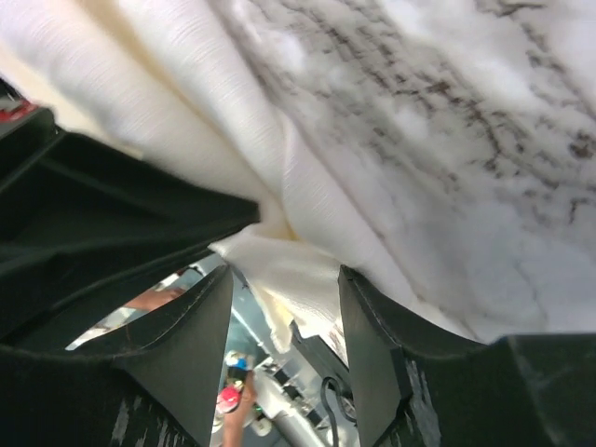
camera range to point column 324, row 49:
9.1cm
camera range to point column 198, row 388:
10.0cm
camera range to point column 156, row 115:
13.2cm
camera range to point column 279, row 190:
13.3cm
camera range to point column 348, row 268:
13.4cm
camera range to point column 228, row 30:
12.0cm
